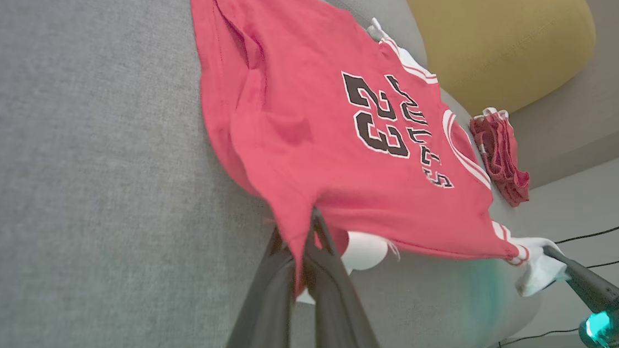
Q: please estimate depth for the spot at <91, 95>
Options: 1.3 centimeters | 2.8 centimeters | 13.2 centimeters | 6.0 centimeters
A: 13.2 centimeters
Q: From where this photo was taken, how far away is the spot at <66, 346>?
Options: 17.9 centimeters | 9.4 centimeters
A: 9.4 centimeters
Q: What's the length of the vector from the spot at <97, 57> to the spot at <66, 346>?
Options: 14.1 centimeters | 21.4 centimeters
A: 14.1 centimeters
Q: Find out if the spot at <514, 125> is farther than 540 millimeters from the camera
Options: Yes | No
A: Yes
